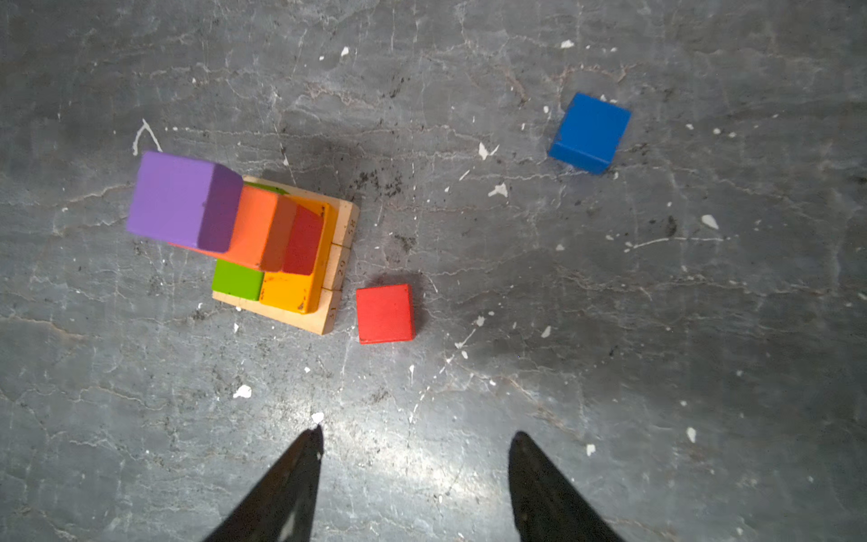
Would the red cube at (x=384, y=303) have to shift right in the image to move horizontally toward the green bar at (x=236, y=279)?
no
Which direction, right or left from the camera's perspective, does the blue cube at (x=591, y=130) travel if someone pushes it directly away from the green bar?
right
If the camera's near clipping plane were pushed steadily outward, which of the red cube at (x=384, y=303) or the purple cube at (x=188, y=193) would get clipped first?
the purple cube
Is the blue cube at (x=591, y=130) lost if only the right half of the frame is kept?
no
With equal real widths, which would appear wider in the image: the red cube at (x=384, y=303) or the purple cube at (x=188, y=193)?
the purple cube
Would choosing the red cube at (x=384, y=303) be an error if the request was for whichever of the red cube at (x=384, y=303) and the purple cube at (x=188, y=193) is further left in the image?
yes
